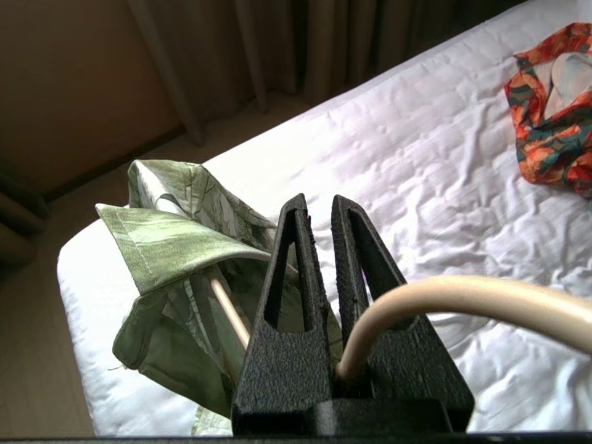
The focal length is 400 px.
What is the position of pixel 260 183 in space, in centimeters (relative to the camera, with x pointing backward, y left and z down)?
(-82.1, 7.5, -7.9)

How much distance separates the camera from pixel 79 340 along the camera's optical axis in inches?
27.82

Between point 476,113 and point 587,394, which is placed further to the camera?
point 476,113

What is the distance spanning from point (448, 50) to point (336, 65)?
0.801 meters

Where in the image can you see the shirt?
(172, 246)

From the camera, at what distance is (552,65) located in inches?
33.96

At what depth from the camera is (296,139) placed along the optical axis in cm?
86.9

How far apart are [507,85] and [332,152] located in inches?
16.81

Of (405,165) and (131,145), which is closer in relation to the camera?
(405,165)

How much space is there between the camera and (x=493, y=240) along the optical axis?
73.5 centimetres

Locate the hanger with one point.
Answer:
(481, 296)

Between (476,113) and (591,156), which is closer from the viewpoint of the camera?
(591,156)

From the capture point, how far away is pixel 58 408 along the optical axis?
1.189 meters

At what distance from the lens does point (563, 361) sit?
0.621 m

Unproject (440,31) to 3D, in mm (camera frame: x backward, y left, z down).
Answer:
(-1785, -654, -865)

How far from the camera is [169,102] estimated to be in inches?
70.03

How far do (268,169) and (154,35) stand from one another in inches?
37.03

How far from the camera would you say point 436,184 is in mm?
795

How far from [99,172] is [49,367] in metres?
0.835
